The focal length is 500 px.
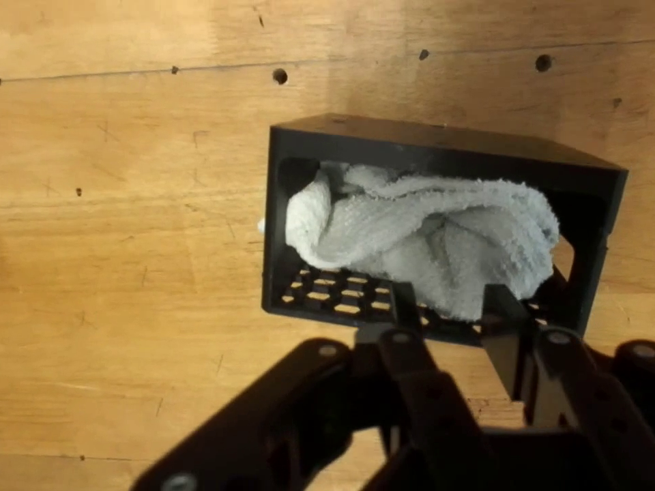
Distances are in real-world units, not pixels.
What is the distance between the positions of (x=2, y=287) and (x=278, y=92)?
27.1 centimetres

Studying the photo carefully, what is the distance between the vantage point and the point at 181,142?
0.34 meters

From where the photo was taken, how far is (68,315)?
403 millimetres

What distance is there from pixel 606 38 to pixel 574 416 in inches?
10.44

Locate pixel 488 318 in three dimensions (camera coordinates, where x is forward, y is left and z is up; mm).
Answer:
(163, -54, -24)

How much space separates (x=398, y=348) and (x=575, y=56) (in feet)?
0.81

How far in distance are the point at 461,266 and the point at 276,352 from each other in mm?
213

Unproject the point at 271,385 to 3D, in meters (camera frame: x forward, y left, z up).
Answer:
(0.107, 0.012, -0.030)

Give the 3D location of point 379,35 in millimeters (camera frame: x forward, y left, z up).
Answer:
(301, -32, 126)

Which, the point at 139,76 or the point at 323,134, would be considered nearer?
the point at 323,134

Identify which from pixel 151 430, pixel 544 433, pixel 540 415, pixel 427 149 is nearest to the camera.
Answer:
pixel 544 433

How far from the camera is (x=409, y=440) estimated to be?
0.288 ft

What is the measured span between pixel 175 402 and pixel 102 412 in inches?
2.61

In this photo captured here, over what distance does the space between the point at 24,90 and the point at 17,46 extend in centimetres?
2.8

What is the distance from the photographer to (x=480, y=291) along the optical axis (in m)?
0.20

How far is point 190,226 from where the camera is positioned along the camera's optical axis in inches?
14.23

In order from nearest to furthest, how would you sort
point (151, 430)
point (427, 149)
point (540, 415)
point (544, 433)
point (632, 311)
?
point (544, 433), point (540, 415), point (427, 149), point (632, 311), point (151, 430)

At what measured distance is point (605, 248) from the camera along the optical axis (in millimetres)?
182

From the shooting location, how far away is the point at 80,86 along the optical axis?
1.137ft

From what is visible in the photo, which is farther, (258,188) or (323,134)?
(258,188)

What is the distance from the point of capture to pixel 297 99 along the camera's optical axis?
1.054 feet

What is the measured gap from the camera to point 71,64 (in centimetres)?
34.3
